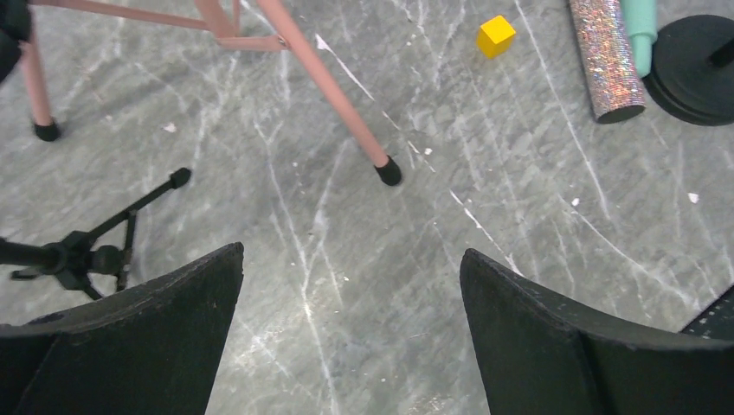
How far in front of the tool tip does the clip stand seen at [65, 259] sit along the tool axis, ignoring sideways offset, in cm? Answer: About 5.4 centimeters along the axis.
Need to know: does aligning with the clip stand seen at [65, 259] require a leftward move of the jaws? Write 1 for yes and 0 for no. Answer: 1
